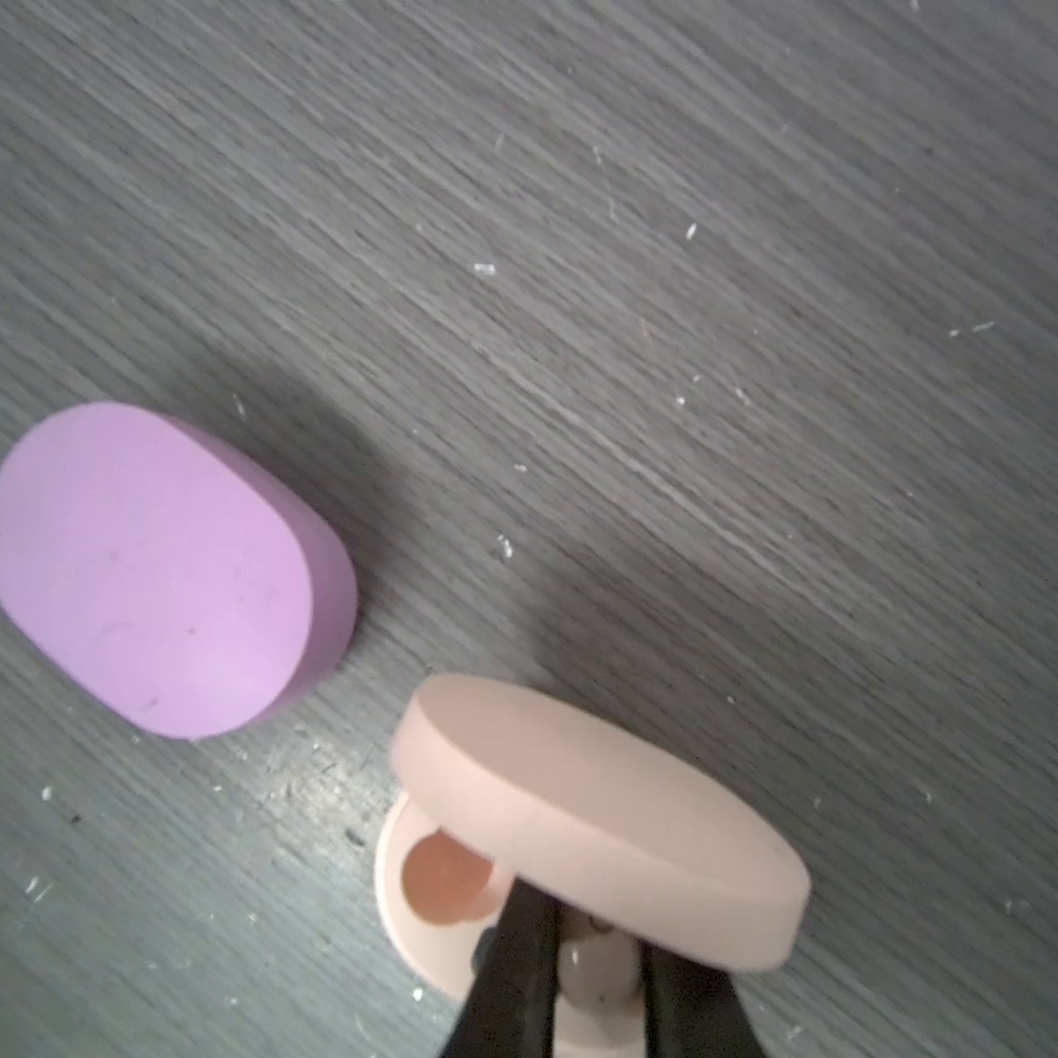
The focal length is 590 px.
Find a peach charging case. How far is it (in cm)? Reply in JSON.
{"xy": [547, 799], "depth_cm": 6.6}
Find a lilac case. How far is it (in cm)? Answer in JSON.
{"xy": [171, 575], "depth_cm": 9.5}
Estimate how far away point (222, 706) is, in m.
0.10
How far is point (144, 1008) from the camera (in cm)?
11.8
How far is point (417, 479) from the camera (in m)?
0.12
